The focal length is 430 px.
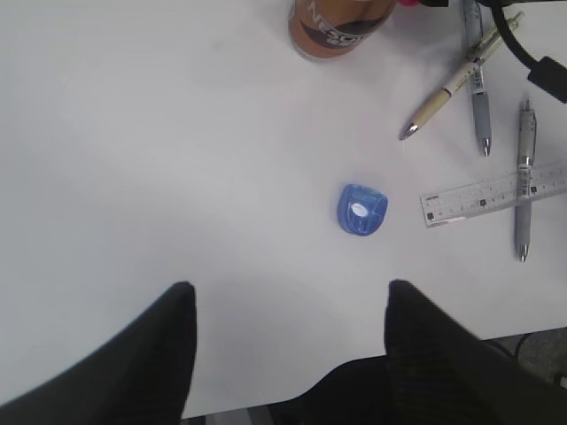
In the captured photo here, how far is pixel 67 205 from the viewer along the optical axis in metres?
0.319

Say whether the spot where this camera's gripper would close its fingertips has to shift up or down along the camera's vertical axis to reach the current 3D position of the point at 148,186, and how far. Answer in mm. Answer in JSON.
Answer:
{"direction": "up", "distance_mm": 40}

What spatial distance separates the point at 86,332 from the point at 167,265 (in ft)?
0.244

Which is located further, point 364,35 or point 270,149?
point 270,149

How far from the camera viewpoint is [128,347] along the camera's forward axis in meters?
0.084

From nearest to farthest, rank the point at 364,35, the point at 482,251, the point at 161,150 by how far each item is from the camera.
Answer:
the point at 364,35 < the point at 161,150 < the point at 482,251

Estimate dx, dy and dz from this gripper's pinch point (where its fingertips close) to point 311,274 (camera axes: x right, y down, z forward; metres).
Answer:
(0.020, 0.033, 0.243)

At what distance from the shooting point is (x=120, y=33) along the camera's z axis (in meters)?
0.325

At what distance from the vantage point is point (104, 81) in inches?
12.72

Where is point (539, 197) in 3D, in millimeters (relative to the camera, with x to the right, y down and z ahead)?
(238, 0, 409)

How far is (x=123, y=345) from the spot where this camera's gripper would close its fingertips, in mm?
49

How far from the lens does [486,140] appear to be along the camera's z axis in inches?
15.27

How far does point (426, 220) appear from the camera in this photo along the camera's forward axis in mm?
387

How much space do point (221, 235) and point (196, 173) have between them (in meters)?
0.053

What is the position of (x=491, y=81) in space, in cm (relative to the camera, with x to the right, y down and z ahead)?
(18.7, -10.5, 39.8)

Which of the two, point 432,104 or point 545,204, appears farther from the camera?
point 545,204

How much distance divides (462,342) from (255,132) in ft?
0.925

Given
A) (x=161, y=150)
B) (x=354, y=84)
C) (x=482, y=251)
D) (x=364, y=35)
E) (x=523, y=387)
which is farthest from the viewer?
(x=482, y=251)

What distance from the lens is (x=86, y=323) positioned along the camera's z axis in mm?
324

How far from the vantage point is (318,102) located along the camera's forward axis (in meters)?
0.361

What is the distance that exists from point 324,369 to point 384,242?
0.119 m

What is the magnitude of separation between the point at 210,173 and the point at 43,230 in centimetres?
12.5

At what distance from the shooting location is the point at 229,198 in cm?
34.6

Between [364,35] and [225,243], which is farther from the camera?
[225,243]

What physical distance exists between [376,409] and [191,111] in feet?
0.997

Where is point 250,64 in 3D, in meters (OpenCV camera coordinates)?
(-0.027, -0.106, 0.348)

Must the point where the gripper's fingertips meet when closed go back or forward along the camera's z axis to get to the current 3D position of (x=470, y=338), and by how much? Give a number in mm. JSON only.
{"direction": "back", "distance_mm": 33}
